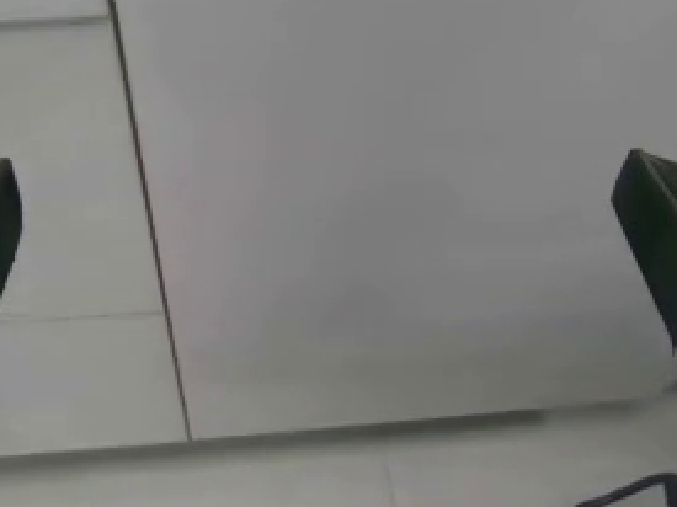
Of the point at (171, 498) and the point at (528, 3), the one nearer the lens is the point at (528, 3).
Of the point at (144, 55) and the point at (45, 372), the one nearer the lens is the point at (144, 55).
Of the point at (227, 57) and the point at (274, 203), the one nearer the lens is the point at (227, 57).
